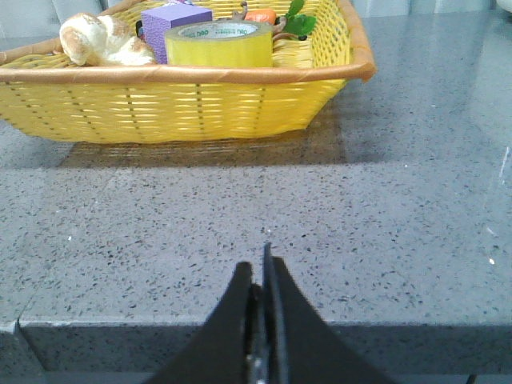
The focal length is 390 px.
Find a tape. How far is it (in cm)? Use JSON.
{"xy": [224, 44], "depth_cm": 36.1}
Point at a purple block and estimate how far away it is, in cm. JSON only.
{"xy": [173, 23], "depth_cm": 42.8}
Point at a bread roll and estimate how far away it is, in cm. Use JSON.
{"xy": [100, 41], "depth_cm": 39.3}
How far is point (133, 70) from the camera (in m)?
0.24
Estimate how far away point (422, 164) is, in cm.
27.3
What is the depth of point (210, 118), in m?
0.27
